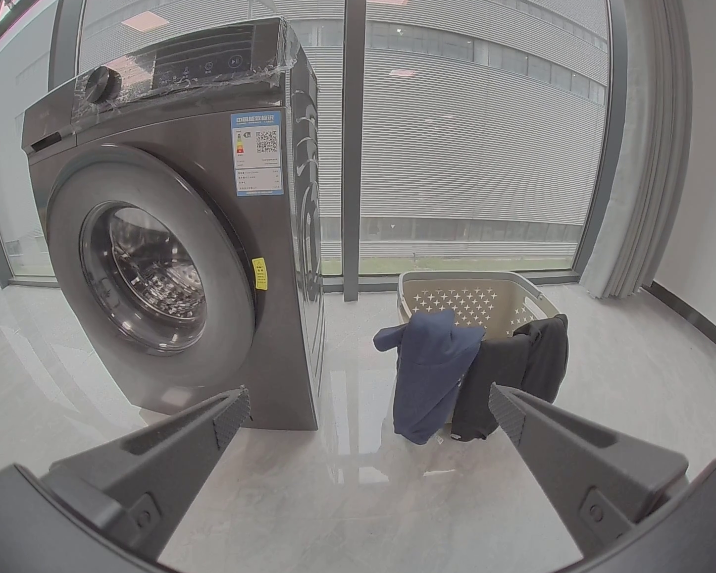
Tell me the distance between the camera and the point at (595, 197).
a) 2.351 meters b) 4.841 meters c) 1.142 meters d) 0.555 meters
c
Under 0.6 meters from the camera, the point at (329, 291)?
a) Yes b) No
b
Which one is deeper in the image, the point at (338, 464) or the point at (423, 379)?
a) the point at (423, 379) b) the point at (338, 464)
b
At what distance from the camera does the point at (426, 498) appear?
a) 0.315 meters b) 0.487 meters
b
